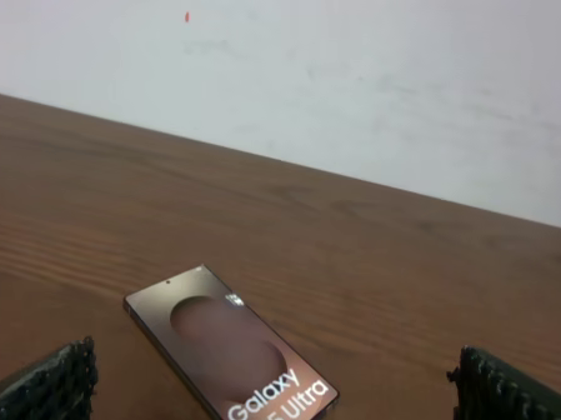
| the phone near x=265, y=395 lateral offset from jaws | Left by 1.2 cm. |
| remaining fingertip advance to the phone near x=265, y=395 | 12.0 cm. |
